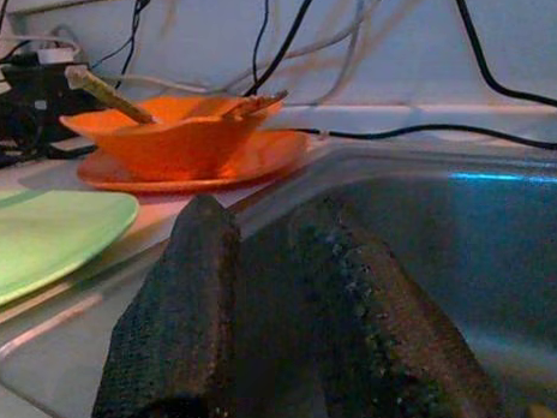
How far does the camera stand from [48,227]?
30.7 centimetres

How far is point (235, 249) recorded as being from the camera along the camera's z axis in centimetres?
8.5

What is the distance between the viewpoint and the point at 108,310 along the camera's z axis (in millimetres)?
218

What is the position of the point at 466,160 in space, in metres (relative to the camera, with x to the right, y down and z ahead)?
(0.157, -0.042, 0.419)

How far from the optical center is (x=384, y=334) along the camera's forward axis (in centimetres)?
6.5

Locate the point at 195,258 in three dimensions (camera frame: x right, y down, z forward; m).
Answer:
(-0.013, 0.008, 0.074)

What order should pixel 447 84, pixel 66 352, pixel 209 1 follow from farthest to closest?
pixel 209 1 → pixel 447 84 → pixel 66 352

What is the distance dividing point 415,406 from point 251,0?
1.761ft

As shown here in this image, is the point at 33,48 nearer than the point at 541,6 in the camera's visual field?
No

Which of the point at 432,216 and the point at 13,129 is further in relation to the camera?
the point at 13,129

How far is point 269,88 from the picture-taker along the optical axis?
55.3 cm

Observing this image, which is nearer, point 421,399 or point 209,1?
point 421,399

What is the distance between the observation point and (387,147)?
1.560 feet

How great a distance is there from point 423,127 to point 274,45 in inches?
7.25

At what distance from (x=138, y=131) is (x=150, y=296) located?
0.303 metres

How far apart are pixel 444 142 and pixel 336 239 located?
428 millimetres

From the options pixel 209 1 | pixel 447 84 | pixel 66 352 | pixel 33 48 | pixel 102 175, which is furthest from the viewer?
pixel 33 48

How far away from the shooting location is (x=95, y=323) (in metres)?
0.209

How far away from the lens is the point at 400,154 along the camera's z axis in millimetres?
447

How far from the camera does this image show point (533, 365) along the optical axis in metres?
0.414

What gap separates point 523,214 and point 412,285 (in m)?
0.364

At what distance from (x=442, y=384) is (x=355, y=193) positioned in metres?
0.353

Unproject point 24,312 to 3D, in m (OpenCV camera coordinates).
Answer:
(-0.116, 0.048, 0.213)
